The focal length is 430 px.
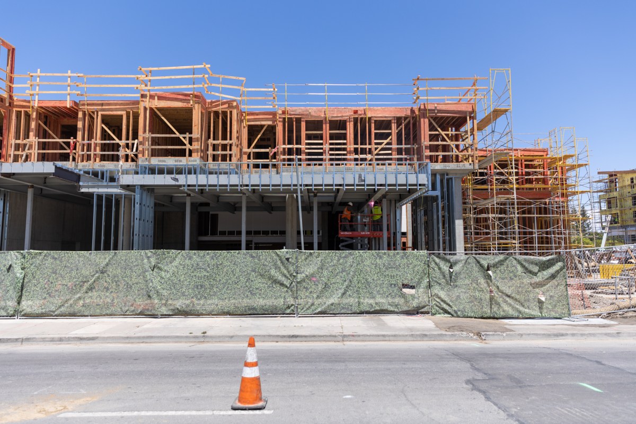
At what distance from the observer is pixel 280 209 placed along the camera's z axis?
27984 millimetres

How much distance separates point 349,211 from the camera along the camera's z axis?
76.9 feet

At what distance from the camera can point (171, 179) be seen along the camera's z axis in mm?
18297

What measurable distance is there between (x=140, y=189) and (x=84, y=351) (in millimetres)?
10978

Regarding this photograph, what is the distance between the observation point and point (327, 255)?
11992 millimetres

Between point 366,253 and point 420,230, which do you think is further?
point 420,230

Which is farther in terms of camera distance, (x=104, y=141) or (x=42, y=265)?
(x=104, y=141)

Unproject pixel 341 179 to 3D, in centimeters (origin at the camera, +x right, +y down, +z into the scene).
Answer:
(102, -139, 1866)

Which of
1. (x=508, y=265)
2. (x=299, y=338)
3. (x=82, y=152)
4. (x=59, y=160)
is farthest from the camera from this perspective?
(x=59, y=160)

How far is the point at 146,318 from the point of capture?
1212cm

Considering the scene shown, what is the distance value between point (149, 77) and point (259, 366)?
18855 mm

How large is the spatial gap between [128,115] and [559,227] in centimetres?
2748

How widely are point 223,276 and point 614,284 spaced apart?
1508 centimetres

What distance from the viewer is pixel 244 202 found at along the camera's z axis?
21.0m

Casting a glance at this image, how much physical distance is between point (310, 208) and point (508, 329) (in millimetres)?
16868

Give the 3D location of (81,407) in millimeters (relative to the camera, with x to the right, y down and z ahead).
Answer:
(-2914, 2405, 5289)

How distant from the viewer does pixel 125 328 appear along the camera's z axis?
10758 mm

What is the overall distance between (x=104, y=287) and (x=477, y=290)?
406 inches

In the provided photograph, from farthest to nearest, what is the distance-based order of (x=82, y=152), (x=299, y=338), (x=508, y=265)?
(x=82, y=152) > (x=508, y=265) > (x=299, y=338)

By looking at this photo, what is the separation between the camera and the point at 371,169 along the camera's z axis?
22.8 metres

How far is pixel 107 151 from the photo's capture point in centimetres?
2423

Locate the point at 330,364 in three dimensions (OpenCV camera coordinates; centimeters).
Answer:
(23, 266, 750)

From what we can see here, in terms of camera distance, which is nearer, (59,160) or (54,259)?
(54,259)
